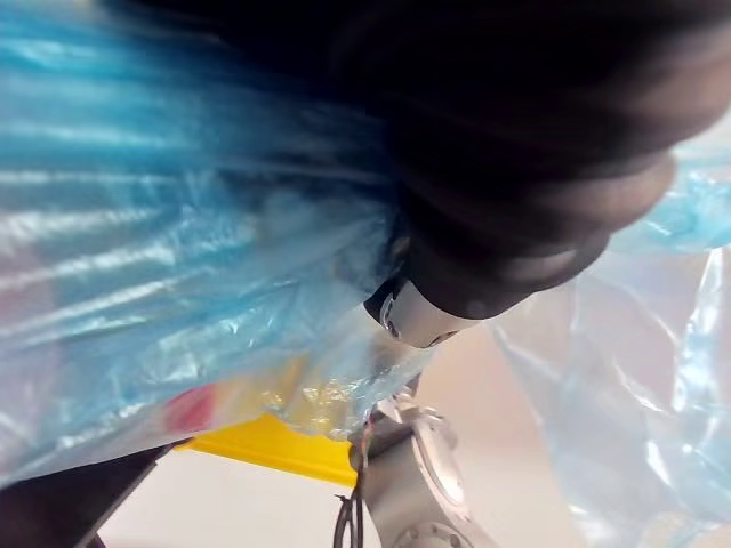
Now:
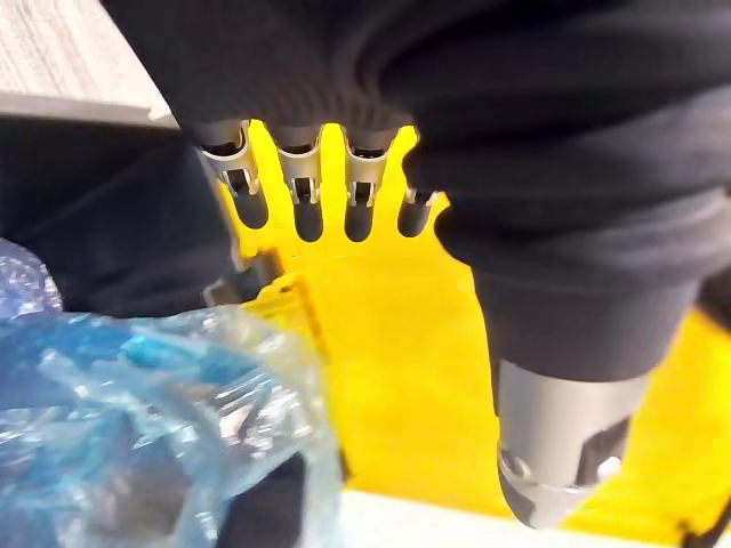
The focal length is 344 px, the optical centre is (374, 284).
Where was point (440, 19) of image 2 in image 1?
on the gripper
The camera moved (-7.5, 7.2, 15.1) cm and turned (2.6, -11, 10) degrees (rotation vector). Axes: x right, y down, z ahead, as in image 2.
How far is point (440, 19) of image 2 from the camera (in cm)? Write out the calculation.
Match in image 1: it moves with the camera, so can't triangulate
Estimated depth ≈ 4.2 cm
